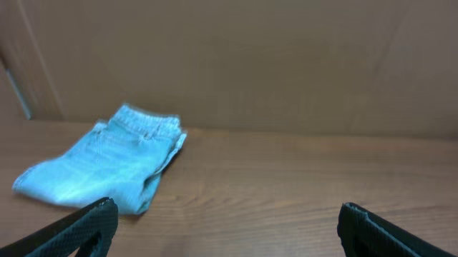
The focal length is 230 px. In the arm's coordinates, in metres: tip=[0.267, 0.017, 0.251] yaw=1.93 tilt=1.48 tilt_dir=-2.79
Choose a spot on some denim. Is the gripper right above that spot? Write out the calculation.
Denim: at (111, 165)
Spot straight below the gripper: below the picture
Error right in the picture ≈ -0.212 m
Error up in the picture ≈ 0.288 m
Picture right, in the arm's axes = (cos(yaw), sin(yaw)) = (cos(1.93), sin(1.93)) = (-0.352, 0.936)
Picture up, in the arm's axes = (-sin(yaw), cos(yaw)) = (-0.936, -0.352)
Move = error right × picture right + error up × picture up = -0.212 × (-0.352, 0.936) + 0.288 × (-0.936, -0.352) = (-0.195, -0.300) m
Goal = tip + move = (0.267, 0.017) + (-0.195, -0.300) = (0.072, -0.283) m
Distance to move = √((-0.195)² + (-0.300)²) = 0.358 m
Lined up (within 0.02 m)? 0.358 ≥ 0.02, so no
